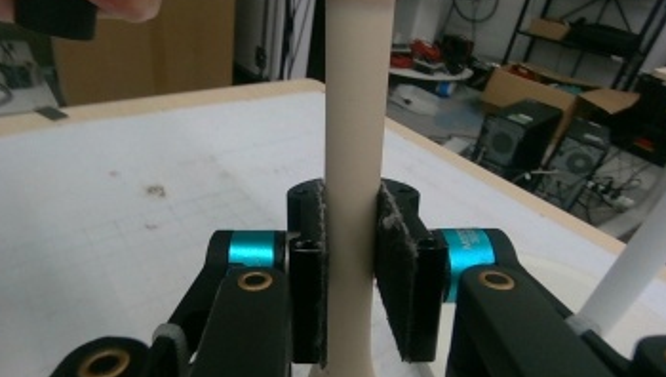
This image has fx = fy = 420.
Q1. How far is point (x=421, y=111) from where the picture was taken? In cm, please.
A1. Looking through the camera, point (x=421, y=111) is about 265.0 cm away.

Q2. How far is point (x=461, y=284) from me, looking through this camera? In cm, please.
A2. Measured from the camera, point (x=461, y=284) is 6.8 cm away.

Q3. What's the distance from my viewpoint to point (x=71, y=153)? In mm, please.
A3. Point (x=71, y=153) sits 417 mm from the camera.

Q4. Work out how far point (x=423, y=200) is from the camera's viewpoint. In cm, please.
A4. From where the picture was taken, point (x=423, y=200) is about 44.2 cm away.

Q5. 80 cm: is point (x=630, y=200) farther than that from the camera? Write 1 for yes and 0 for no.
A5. 1

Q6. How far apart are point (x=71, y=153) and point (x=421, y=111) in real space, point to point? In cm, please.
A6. The distance separating point (x=71, y=153) and point (x=421, y=111) is roughly 242.1 cm.

